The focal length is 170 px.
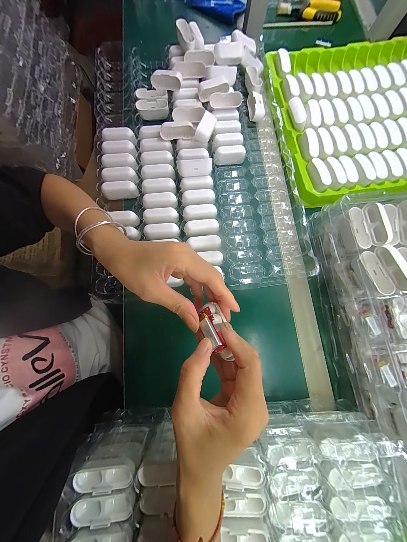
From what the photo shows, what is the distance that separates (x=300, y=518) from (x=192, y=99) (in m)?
0.686

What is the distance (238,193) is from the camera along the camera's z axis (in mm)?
355

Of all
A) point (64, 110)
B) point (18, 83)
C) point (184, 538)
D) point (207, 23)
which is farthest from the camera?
point (64, 110)

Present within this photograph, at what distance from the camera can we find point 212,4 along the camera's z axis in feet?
1.475

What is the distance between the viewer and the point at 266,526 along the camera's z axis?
19.0cm

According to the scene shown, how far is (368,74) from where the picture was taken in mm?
384

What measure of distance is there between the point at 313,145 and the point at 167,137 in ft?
0.946

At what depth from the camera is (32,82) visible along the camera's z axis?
0.556 m

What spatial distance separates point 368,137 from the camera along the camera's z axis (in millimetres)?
356

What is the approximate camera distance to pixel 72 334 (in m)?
0.299

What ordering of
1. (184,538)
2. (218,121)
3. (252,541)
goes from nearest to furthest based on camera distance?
(184,538) < (252,541) < (218,121)

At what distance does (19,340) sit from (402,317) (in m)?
0.524

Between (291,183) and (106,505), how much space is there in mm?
540

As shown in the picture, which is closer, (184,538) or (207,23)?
(184,538)

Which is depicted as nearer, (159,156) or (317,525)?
(317,525)

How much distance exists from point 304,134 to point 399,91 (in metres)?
0.252

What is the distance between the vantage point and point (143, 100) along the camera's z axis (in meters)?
0.359

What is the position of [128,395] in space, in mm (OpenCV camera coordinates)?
(-136, 225, 313)

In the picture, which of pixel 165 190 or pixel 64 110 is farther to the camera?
pixel 64 110

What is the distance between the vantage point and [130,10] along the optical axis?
0.470m

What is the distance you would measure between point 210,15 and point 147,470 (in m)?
0.947

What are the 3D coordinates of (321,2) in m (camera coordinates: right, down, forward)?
(0.303, -0.691, 0.445)

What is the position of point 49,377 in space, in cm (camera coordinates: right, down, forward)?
(-19.1, 13.2, 21.4)
